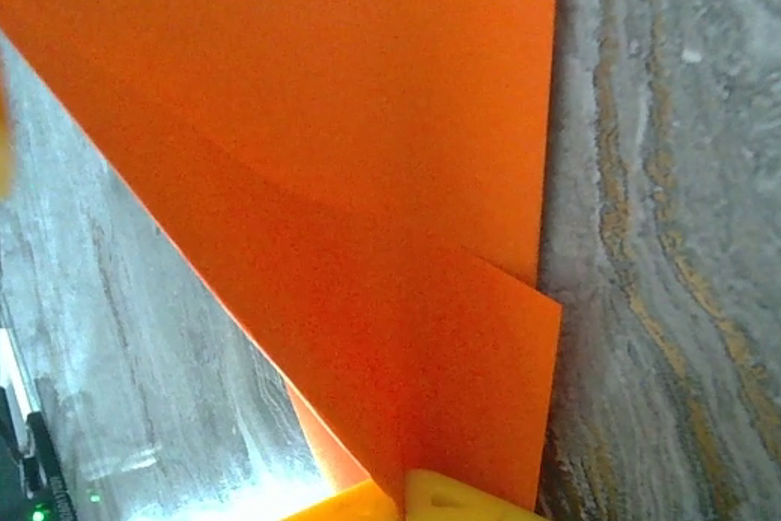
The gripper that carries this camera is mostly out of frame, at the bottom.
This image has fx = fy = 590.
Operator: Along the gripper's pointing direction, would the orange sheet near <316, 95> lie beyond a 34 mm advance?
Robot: No.
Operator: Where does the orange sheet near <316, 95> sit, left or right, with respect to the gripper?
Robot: The orange sheet near <316, 95>? left.
